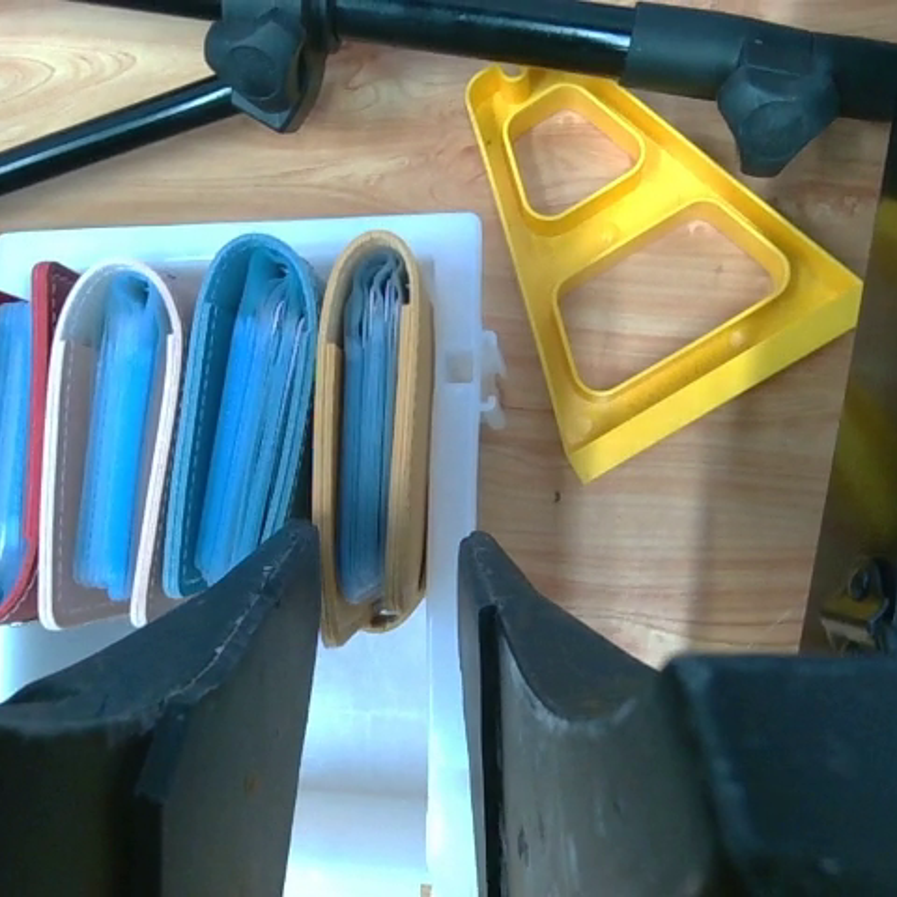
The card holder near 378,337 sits 3.9 cm from the gripper's fingertips.
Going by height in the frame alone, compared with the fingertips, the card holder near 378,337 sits higher.
